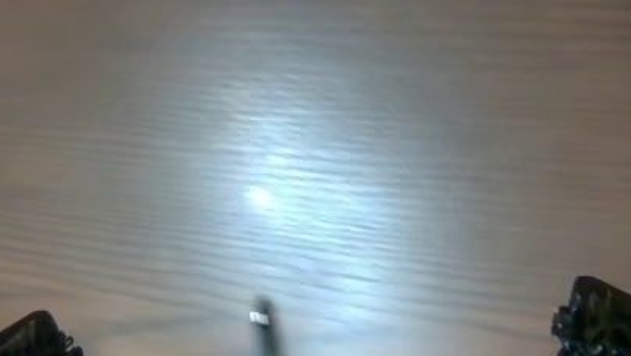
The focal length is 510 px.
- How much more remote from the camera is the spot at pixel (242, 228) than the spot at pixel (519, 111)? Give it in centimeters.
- About 4.2 cm
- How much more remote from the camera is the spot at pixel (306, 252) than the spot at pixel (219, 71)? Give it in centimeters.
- About 4.0 cm
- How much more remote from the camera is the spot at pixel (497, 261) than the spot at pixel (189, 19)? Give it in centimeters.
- About 3.9 cm
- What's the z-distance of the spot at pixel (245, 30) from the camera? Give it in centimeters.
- About 19.4 cm
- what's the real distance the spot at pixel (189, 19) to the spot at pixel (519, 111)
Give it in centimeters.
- About 13.4 cm
